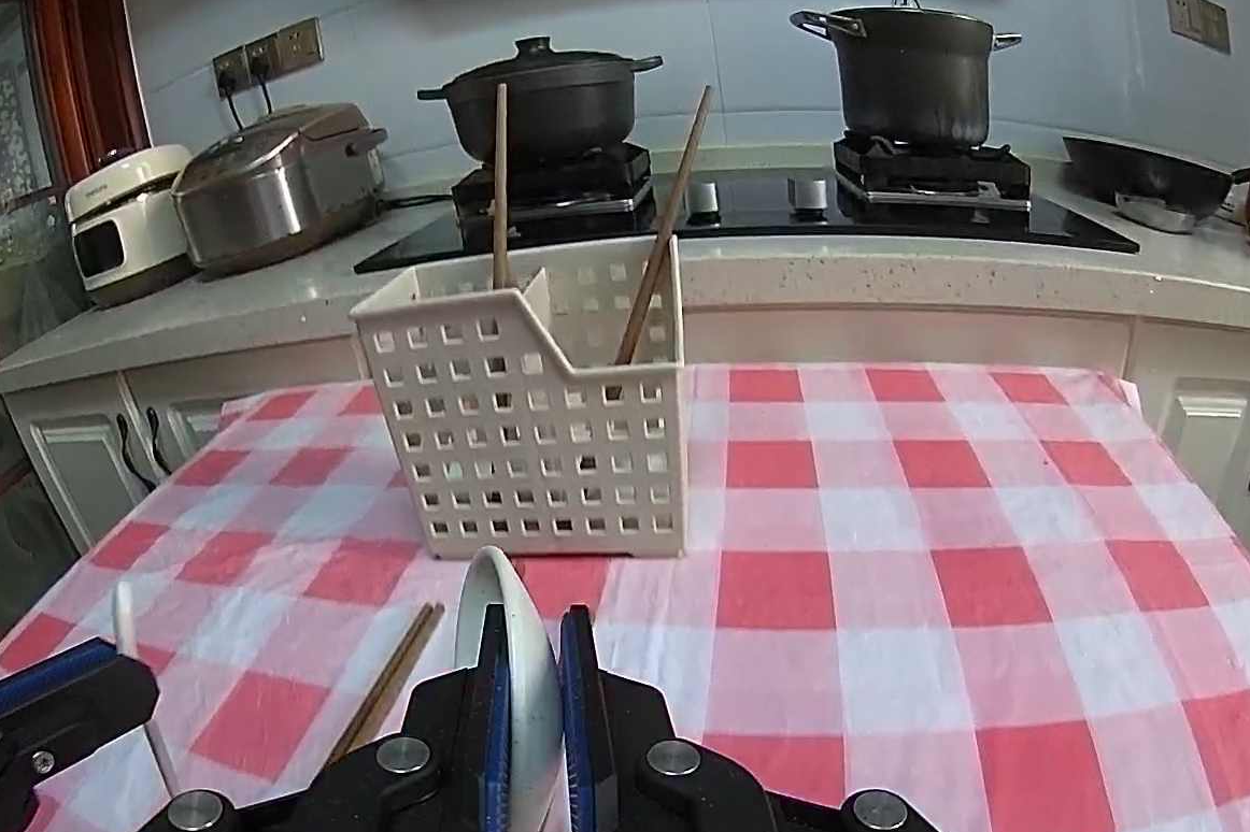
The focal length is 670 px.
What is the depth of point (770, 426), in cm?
43.6
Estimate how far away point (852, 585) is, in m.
0.293
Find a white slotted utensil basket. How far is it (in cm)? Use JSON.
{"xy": [526, 442], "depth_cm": 31.5}
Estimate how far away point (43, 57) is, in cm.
92.7
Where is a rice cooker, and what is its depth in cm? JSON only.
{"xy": [126, 229], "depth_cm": 87.7}
